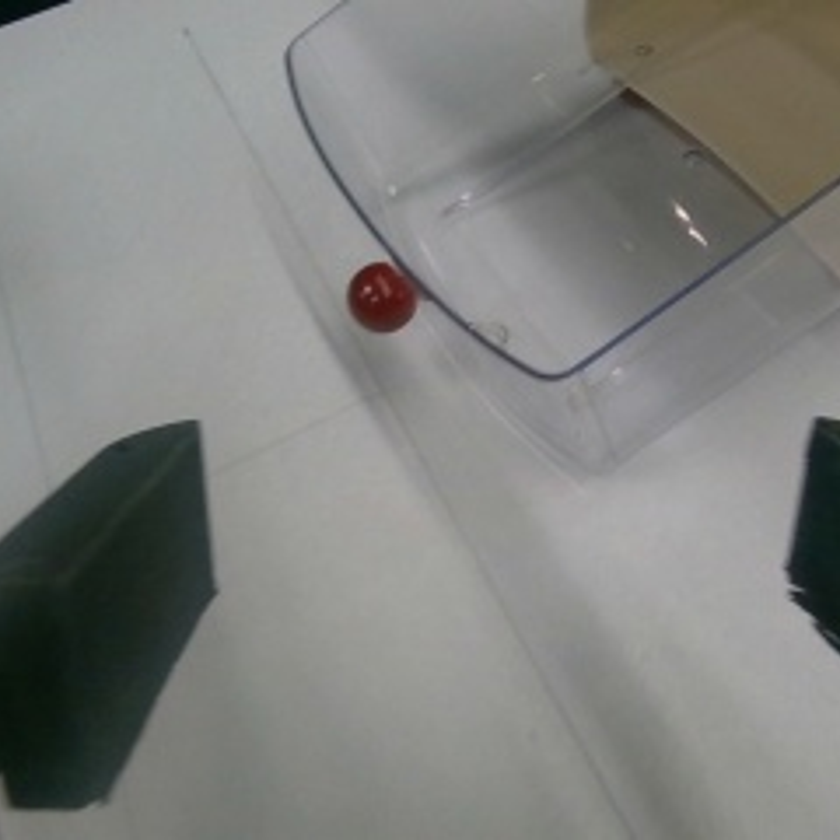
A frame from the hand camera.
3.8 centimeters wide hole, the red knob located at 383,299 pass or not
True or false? True
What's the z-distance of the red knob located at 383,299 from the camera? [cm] The camera is 18.1 centimeters from the red knob located at 383,299.
